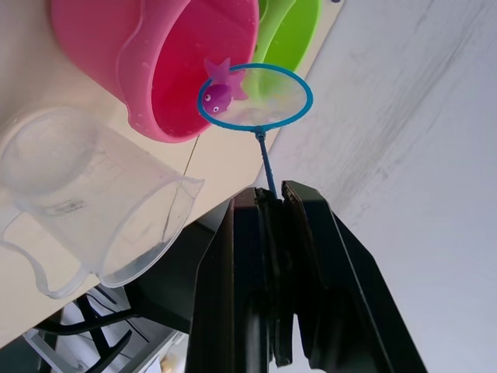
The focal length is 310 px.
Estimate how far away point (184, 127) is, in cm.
21.3
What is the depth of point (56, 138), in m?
0.23
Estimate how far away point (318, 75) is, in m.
0.72
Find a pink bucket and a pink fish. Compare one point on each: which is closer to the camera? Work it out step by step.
Pink bucket: pixel (144, 50), depth ≈ 14.4 cm
Pink fish: pixel (225, 88), depth ≈ 18.0 cm
Compare the depths: 14.4 < 18.0
Answer: pink bucket
